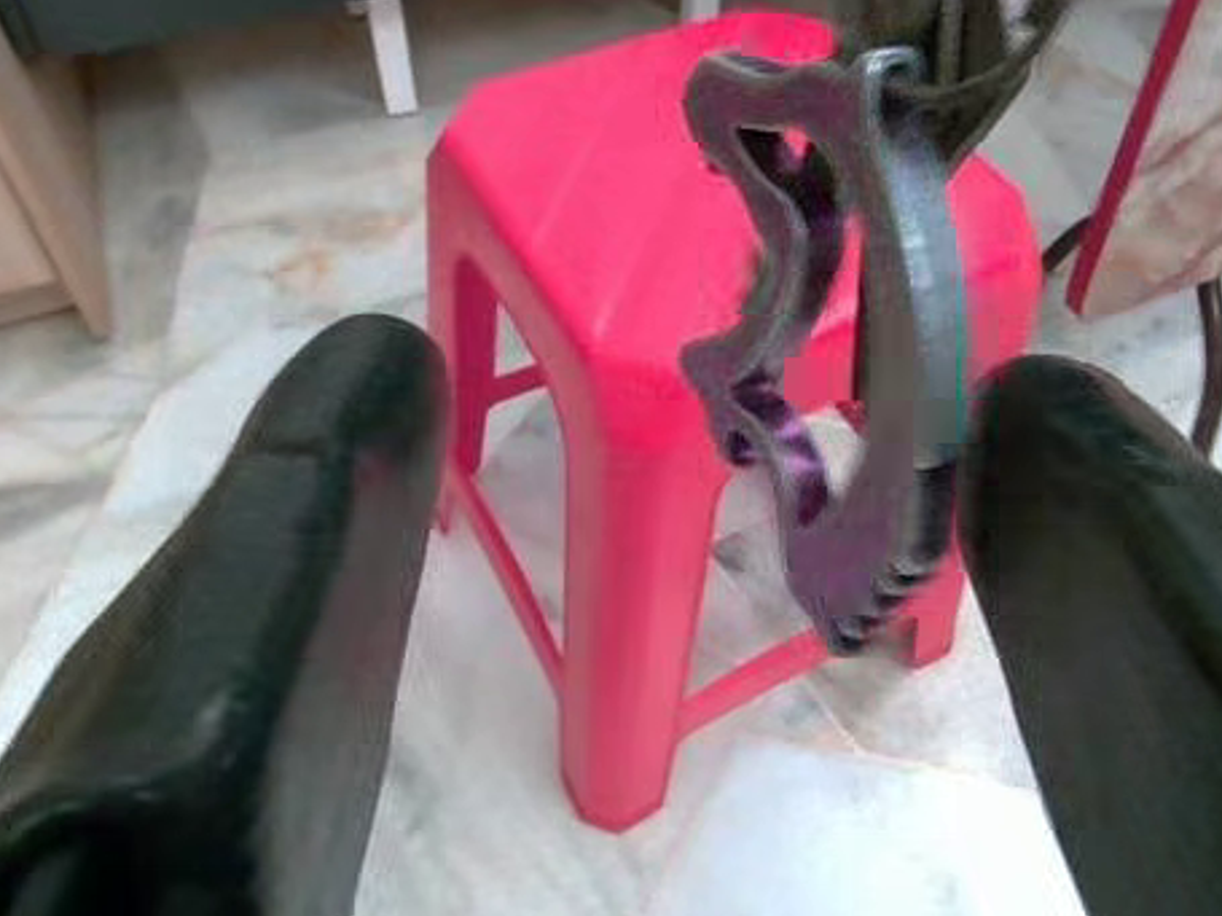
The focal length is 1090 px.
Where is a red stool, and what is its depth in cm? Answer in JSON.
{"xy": [578, 210], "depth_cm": 57.2}
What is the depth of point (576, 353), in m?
0.515
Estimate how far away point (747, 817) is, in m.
0.802
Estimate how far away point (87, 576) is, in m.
0.930
